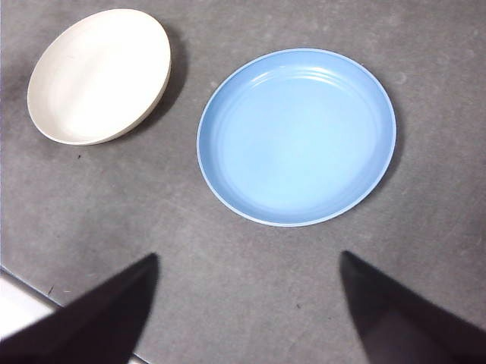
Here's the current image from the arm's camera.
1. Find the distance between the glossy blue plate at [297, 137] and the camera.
Estimated at 37.0 cm.
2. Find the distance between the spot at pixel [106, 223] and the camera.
Estimated at 38.7 cm.
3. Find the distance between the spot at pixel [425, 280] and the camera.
Estimated at 29.9 cm.
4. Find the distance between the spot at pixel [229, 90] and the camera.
Estimated at 38.8 cm.
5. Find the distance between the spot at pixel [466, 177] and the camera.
Estimated at 32.2 cm.
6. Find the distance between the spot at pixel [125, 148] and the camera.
Estimated at 41.7 cm.
